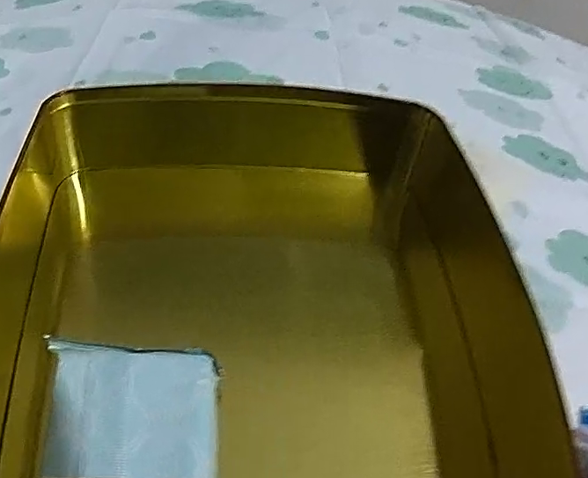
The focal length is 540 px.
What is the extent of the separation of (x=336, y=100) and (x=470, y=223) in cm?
7.8

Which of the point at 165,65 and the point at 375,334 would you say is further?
the point at 165,65

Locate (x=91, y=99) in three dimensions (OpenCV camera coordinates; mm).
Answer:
(-83, -64, 219)

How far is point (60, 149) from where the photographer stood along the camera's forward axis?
0.734 ft

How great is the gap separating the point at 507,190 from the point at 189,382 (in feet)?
0.724

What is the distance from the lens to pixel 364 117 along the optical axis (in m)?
0.247

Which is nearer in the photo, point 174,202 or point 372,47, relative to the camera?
point 174,202

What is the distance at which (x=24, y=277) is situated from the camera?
0.180 m

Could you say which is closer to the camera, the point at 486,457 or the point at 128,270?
the point at 486,457

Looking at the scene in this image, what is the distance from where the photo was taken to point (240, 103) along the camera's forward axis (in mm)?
236

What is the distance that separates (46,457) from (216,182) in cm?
15.1

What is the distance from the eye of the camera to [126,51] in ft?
1.149

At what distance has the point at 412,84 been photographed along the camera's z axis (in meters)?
0.365

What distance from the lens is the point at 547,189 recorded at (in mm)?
309

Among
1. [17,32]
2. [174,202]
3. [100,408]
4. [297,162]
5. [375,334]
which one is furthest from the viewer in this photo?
[17,32]

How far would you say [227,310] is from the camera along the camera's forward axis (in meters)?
0.207

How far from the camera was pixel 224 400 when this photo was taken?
181 millimetres

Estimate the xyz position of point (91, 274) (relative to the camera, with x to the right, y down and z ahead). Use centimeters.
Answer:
(-8.1, 1.3, 20.9)

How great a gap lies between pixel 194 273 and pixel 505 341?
12.3 centimetres

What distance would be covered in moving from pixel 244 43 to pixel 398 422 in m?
0.285

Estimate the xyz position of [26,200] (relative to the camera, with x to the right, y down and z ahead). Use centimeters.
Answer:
(-9.8, -1.8, 18.7)

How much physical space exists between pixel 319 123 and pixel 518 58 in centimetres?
30.7

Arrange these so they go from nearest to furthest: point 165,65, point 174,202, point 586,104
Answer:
1. point 174,202
2. point 165,65
3. point 586,104
